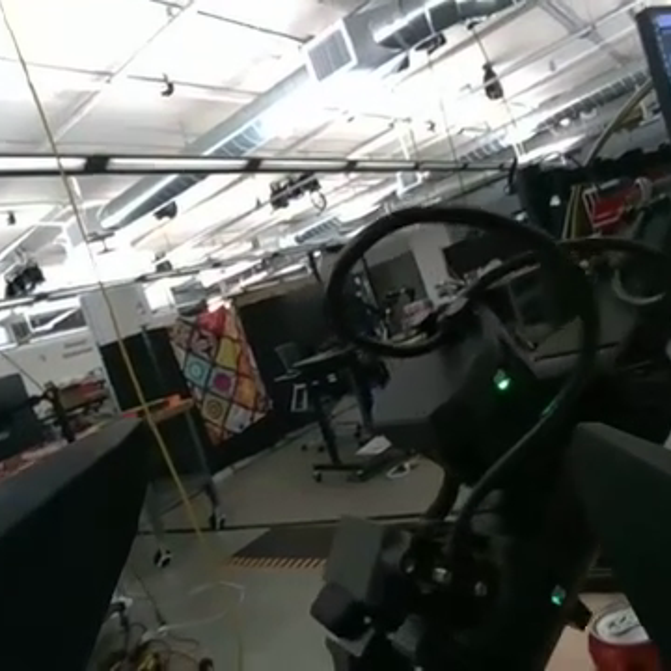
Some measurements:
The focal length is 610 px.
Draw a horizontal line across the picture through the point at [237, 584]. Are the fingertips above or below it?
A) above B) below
A)

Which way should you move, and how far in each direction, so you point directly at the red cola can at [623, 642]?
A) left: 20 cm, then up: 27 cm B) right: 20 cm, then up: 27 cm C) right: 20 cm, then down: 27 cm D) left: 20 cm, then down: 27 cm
C)

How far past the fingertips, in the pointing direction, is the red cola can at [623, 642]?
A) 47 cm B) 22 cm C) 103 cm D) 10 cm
B)

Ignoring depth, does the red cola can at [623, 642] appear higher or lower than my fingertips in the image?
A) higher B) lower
B)

